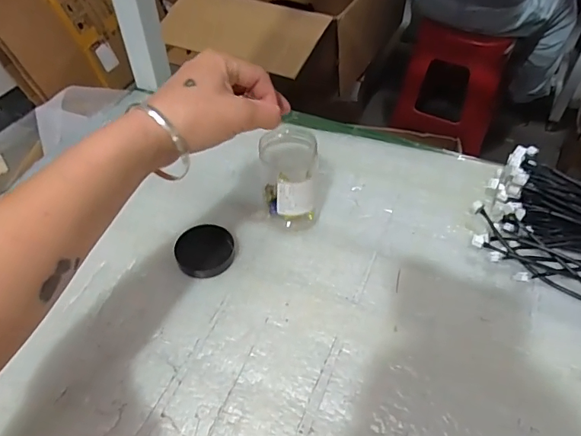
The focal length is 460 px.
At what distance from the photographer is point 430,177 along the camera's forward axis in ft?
1.776

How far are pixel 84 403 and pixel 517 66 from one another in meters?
1.883

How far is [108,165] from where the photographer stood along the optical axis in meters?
0.274

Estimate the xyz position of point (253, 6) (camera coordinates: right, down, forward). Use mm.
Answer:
(-116, -672, 1448)

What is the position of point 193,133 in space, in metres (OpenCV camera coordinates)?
(-0.064, -0.055, 0.299)

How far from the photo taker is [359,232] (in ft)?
1.584

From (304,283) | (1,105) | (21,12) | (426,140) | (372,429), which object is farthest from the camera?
(1,105)

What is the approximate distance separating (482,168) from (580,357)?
245mm

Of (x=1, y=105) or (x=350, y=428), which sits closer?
(x=350, y=428)

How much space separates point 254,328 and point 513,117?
1999 millimetres

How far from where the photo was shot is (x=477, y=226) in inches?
19.10

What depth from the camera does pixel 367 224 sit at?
491 millimetres

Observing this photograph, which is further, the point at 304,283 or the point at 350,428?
the point at 304,283

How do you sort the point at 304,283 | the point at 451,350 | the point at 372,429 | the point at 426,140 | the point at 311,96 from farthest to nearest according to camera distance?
the point at 311,96 → the point at 426,140 → the point at 304,283 → the point at 451,350 → the point at 372,429

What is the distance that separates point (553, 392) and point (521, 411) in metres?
0.035

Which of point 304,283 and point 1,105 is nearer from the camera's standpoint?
point 304,283

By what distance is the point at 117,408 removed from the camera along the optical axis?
1.186ft

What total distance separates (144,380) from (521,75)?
187.3 cm

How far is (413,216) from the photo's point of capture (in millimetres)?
499

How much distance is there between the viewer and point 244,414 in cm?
36.0

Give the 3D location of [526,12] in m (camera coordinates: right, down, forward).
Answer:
(0.703, -0.611, 1.355)

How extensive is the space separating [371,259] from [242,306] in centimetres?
13.7

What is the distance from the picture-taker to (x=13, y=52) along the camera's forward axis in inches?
67.90
